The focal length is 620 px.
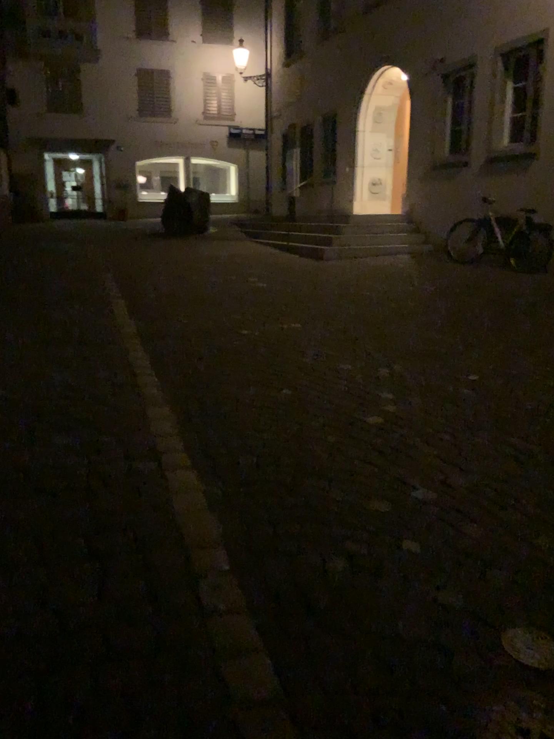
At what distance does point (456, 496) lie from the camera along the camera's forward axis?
8.81 ft

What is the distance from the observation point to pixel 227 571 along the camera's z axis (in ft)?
7.11

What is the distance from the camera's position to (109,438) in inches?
125

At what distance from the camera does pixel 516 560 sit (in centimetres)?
224

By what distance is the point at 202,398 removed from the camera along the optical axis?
3859 millimetres

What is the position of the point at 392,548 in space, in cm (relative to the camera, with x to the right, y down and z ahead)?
(44, 70, 232)

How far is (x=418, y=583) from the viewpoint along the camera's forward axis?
6.96ft

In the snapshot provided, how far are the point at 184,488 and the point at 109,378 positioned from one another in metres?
1.66

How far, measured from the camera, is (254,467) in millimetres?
2955

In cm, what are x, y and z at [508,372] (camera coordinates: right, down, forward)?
(165, 8, 438)

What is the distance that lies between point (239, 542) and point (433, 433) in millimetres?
1447

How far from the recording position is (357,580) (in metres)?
2.13

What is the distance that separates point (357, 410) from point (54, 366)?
2.15m

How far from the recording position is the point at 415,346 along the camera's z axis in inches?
196

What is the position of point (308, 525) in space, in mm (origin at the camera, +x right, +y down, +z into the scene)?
(132, 657, 2465)
